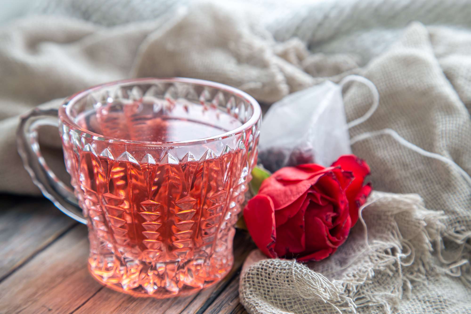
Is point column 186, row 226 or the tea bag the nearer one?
point column 186, row 226
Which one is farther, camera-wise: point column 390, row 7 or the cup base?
point column 390, row 7
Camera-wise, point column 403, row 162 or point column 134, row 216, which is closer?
point column 134, row 216
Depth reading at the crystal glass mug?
9.7 in
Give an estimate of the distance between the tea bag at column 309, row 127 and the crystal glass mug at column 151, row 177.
3.8 in
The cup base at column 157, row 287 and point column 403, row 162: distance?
5.2 in
